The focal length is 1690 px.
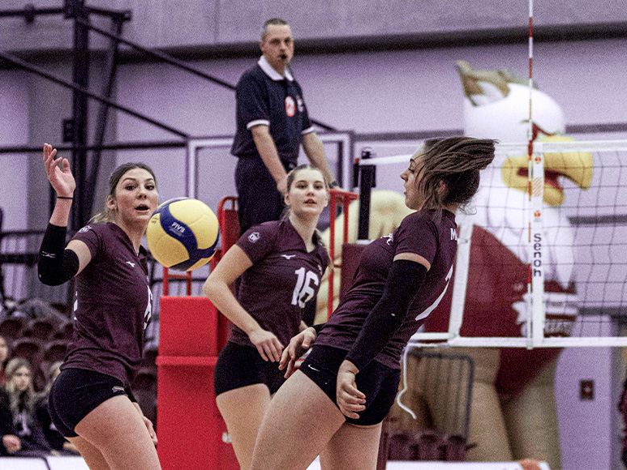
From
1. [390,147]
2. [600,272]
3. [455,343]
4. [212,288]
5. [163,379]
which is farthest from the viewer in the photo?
[390,147]

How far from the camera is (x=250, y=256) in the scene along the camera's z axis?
729 cm

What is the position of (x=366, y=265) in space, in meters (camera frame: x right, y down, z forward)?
(0.16, 0.09, 5.13)

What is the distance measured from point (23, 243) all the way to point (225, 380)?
16385 mm

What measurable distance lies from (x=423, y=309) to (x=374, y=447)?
451 mm

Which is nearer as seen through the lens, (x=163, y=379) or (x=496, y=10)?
(x=163, y=379)

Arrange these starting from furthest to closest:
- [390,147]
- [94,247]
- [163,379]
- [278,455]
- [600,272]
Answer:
[390,147], [600,272], [163,379], [94,247], [278,455]

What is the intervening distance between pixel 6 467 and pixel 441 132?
1244cm

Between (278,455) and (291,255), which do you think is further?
(291,255)

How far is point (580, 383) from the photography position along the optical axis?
61.3 feet

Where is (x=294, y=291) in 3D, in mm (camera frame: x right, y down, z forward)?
(-82, 249, 7445)

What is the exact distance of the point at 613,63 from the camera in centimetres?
2102

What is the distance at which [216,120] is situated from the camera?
23.2m

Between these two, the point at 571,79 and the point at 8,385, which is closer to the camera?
the point at 8,385

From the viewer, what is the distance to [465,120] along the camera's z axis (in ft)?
56.0

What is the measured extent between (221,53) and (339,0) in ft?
7.13

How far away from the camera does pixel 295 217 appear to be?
7644 mm

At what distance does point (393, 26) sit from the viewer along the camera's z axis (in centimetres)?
2165

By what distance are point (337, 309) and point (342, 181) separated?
12.6m

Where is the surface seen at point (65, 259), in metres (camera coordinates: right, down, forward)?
(-0.79, 0.08, 5.39)

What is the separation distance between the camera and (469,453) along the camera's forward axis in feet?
49.8

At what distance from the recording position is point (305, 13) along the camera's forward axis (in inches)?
869

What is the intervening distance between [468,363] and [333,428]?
10.7 m
